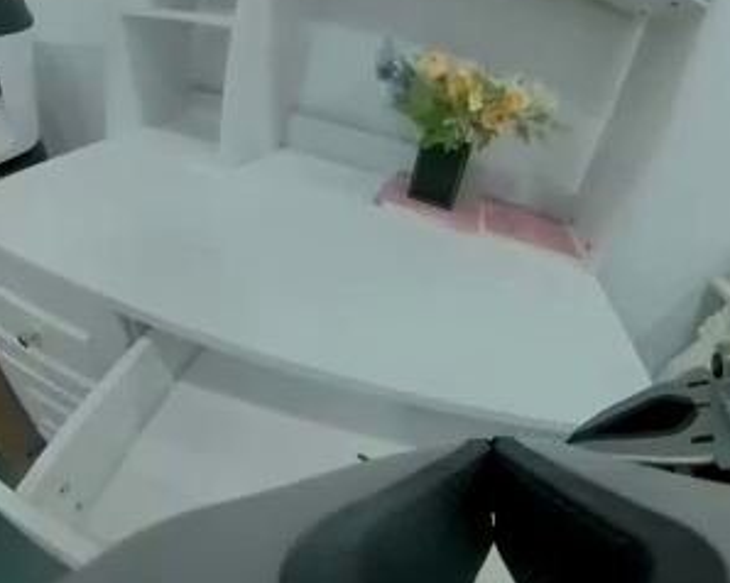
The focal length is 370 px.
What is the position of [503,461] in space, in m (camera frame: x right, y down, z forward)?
(0.036, 0.049, 0.094)

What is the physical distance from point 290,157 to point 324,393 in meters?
0.537

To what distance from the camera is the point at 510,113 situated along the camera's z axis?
458 millimetres

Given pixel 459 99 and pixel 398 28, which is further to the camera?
pixel 398 28

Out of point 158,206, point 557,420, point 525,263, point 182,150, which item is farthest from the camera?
point 182,150

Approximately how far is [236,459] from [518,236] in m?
0.573

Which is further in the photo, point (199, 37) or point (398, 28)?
point (199, 37)

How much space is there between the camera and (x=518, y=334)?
0.432m

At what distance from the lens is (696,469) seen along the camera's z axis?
13.5 cm

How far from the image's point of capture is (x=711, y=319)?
74.1 centimetres

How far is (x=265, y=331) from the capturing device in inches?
14.98

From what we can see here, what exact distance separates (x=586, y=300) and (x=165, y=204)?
667 millimetres

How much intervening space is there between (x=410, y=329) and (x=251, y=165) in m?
0.508

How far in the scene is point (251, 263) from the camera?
469 mm

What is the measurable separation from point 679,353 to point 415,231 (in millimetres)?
1019

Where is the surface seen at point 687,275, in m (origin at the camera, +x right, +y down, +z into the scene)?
(0.883, -0.035, 0.768)

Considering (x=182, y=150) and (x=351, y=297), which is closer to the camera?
(x=351, y=297)

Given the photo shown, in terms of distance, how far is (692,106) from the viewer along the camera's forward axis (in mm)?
555

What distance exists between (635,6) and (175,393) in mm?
975

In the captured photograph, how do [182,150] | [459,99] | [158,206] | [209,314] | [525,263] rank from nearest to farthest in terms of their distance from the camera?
[209,314], [459,99], [158,206], [525,263], [182,150]

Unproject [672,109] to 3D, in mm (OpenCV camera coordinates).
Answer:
(465, -296, 404)

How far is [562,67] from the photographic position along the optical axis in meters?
0.617

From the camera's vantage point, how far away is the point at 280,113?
2.611 ft
